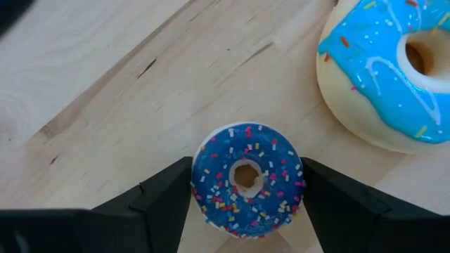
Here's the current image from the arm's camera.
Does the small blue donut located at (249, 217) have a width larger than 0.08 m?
No.

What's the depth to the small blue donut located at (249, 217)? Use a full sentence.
In camera coordinates, the small blue donut located at (249, 217) has a depth of 0.09 m.

